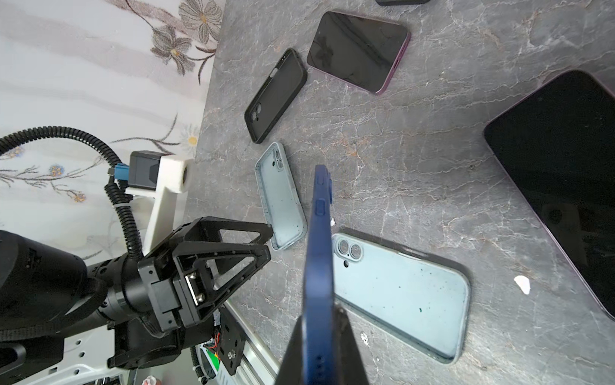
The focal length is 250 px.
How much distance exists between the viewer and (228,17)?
0.60 m

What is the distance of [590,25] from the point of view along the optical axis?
0.535 feet

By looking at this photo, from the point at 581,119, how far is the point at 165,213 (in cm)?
34.1

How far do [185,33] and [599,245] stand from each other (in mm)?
787

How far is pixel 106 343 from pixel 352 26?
516 millimetres

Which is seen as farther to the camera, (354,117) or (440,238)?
(354,117)

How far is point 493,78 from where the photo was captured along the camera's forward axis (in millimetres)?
204

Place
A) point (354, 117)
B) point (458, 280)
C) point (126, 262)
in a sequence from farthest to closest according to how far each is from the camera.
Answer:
1. point (354, 117)
2. point (126, 262)
3. point (458, 280)

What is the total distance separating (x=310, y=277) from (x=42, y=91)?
0.69 meters

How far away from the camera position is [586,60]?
16.4cm

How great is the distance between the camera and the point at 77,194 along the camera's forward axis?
22.85 inches

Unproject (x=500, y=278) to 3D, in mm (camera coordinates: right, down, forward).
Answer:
(151, 63, 191)

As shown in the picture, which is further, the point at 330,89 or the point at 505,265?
the point at 330,89

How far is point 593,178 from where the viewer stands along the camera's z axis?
15.3cm

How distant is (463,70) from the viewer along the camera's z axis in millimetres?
221

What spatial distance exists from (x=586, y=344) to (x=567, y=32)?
0.20m

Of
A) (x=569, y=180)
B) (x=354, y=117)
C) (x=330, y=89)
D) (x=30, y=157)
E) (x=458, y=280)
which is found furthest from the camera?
(x=30, y=157)

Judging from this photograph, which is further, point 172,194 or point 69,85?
point 69,85

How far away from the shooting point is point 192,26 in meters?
0.63

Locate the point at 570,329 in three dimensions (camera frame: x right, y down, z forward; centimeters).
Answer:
(17.6, 8.6, 16.1)

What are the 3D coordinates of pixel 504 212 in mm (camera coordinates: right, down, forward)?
(156, 15, 192)

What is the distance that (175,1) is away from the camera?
0.60m

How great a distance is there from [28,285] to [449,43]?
0.39 meters
